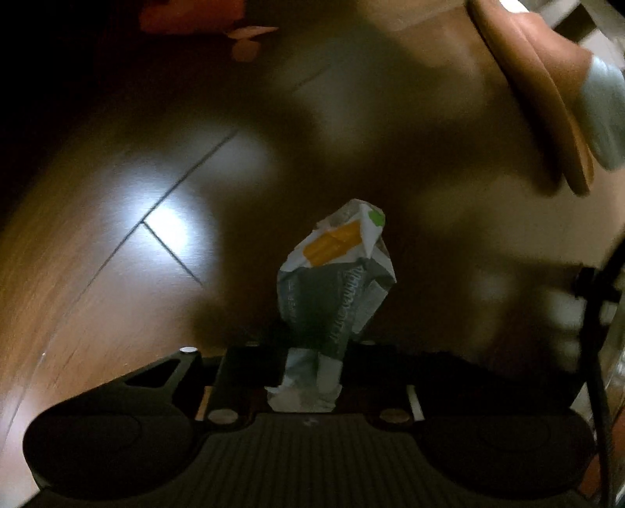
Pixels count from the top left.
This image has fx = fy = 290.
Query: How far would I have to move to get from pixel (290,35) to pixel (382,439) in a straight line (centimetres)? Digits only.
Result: 19.4
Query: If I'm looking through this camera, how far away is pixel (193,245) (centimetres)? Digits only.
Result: 13.4
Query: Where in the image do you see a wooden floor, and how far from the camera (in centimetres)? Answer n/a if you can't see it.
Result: (116,234), 12.3 cm
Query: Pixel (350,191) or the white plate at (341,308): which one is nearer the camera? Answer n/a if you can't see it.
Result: n/a
